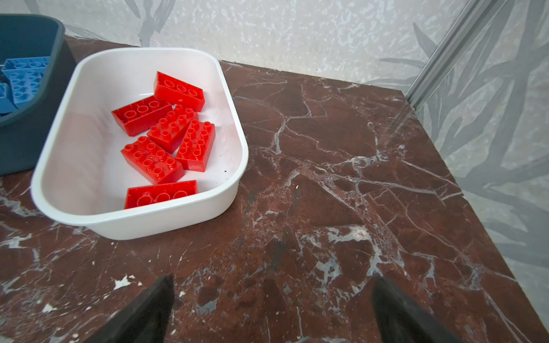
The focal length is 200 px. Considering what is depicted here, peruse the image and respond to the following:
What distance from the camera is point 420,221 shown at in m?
0.259

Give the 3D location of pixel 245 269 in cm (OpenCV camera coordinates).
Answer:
(-2.8, 8.7, 19.4)

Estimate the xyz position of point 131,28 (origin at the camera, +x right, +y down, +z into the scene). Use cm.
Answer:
(-29.0, -27.2, 40.4)

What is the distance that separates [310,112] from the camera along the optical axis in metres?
0.357

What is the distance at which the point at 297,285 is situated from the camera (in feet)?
0.635

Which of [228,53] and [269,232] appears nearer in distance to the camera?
[269,232]

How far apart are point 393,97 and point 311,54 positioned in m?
0.192

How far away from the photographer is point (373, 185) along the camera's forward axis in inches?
11.09

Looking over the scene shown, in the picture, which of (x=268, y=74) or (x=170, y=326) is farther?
(x=268, y=74)

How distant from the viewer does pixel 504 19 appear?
1.077ft

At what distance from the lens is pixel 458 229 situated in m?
0.261

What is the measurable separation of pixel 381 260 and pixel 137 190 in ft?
0.850

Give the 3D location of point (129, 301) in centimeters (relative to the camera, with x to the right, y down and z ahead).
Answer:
(-12.0, 10.0, 16.6)

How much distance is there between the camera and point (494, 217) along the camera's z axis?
0.310 meters

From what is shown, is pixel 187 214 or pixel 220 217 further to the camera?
pixel 220 217

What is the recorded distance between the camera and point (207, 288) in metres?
0.180

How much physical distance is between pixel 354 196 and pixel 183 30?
0.437m

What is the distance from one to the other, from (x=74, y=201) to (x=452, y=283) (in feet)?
1.205

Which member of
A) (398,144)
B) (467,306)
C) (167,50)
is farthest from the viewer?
(398,144)

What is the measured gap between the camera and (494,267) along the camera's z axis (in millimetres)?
238

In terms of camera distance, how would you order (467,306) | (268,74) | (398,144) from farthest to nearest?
1. (268,74)
2. (398,144)
3. (467,306)

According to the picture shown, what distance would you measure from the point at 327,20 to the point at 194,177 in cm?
36.9

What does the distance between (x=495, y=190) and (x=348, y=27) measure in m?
0.353
